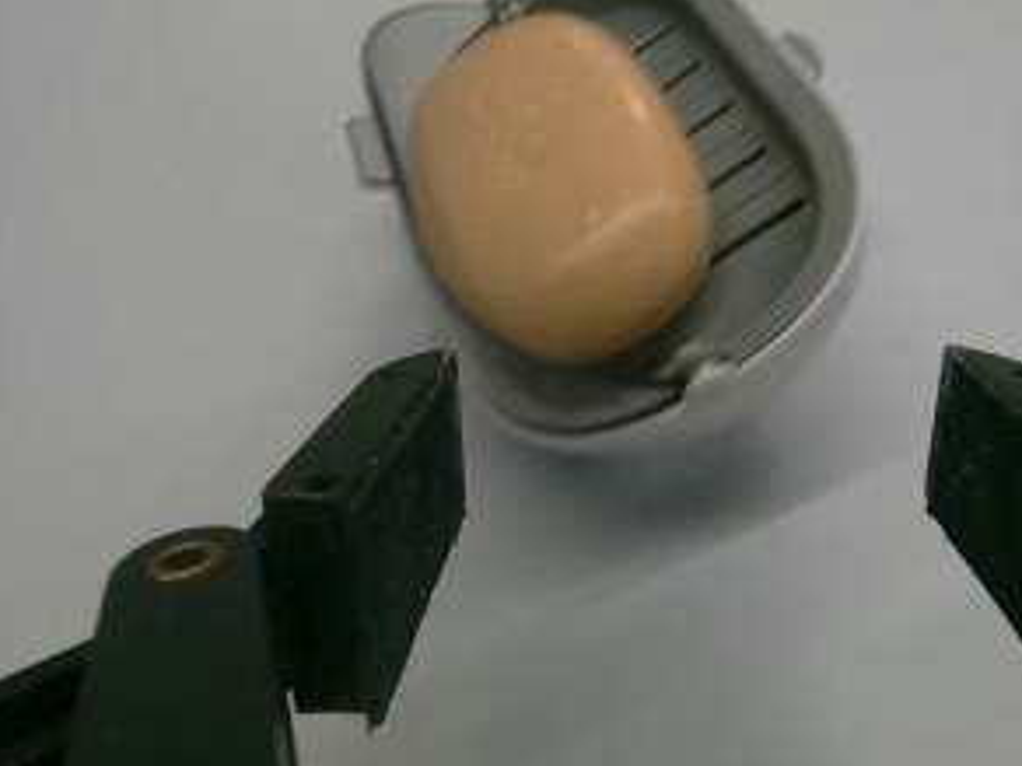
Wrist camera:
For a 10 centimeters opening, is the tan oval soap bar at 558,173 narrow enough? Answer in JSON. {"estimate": true}
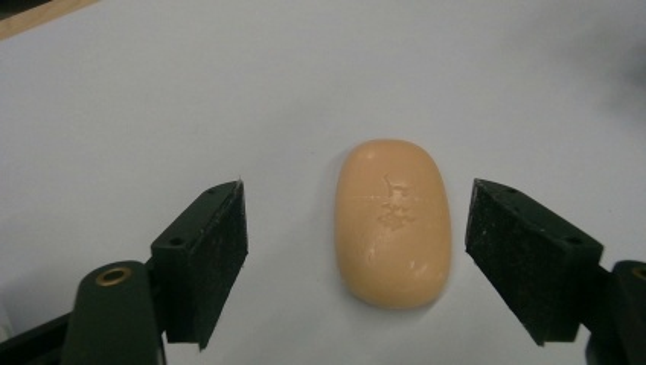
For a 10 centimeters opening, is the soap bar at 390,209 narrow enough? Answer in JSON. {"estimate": true}
